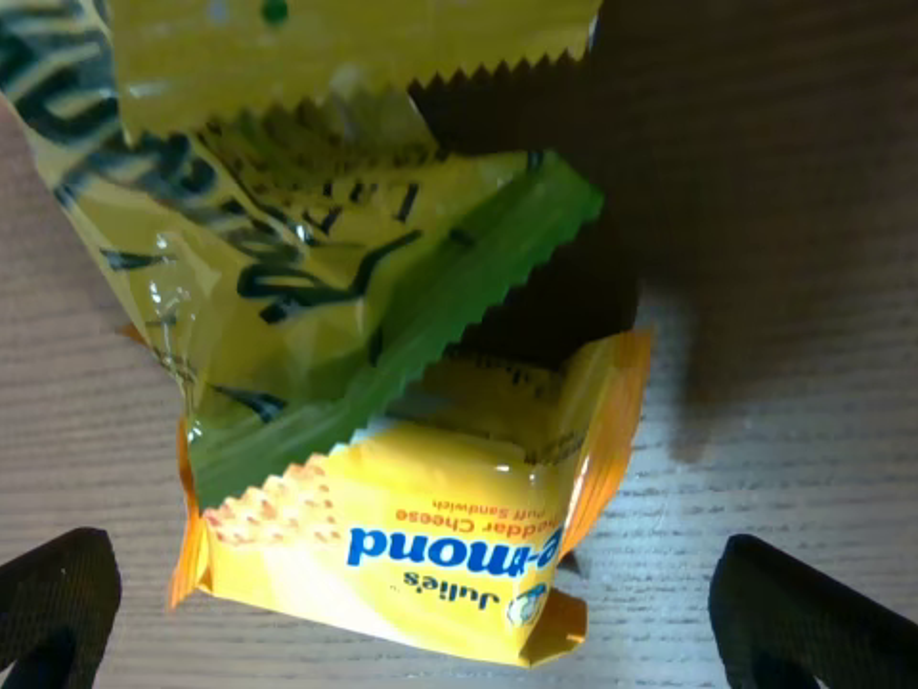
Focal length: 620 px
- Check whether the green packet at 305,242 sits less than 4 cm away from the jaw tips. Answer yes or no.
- No.
